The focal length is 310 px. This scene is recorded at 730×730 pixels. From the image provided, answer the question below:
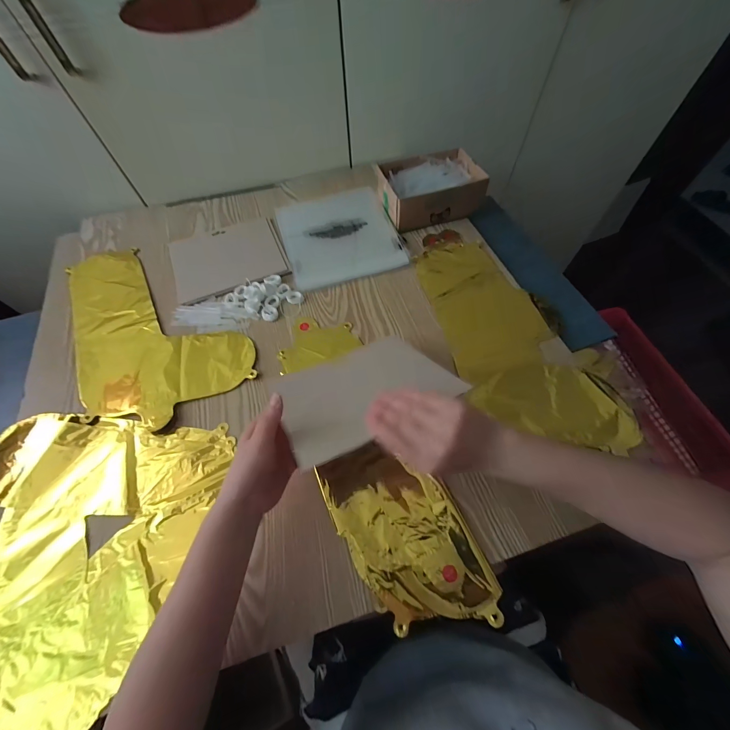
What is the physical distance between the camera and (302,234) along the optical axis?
611 mm

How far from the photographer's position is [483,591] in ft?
1.074

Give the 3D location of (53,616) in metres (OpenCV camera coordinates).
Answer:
(-0.339, 0.274, 0.339)

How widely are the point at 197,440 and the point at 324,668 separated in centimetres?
36.4

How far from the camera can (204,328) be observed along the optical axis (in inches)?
20.27

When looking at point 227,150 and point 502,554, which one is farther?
point 227,150

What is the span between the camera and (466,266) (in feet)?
1.831

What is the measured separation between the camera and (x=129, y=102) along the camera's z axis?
54.5 centimetres

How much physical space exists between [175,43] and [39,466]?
0.684 meters

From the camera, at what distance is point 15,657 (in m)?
0.318

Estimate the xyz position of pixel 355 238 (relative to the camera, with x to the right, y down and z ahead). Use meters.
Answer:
(-0.019, -0.246, 0.605)

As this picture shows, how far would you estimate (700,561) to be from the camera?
257mm

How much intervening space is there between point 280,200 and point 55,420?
1.852ft

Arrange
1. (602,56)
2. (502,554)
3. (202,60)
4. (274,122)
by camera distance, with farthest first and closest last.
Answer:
1. (602,56)
2. (274,122)
3. (202,60)
4. (502,554)

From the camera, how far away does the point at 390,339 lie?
443 mm

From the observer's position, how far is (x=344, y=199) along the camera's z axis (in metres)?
0.658

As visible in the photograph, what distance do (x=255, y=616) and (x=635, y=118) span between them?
144.9cm

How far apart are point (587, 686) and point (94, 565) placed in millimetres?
845

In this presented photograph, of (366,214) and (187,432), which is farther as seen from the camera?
(366,214)

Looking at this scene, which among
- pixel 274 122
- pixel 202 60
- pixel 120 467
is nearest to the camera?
pixel 120 467

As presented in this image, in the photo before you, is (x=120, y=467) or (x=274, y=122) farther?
(x=274, y=122)

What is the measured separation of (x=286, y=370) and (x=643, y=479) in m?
0.431

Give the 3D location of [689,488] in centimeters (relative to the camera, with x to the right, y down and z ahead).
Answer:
(28.8, 11.0, 27.6)
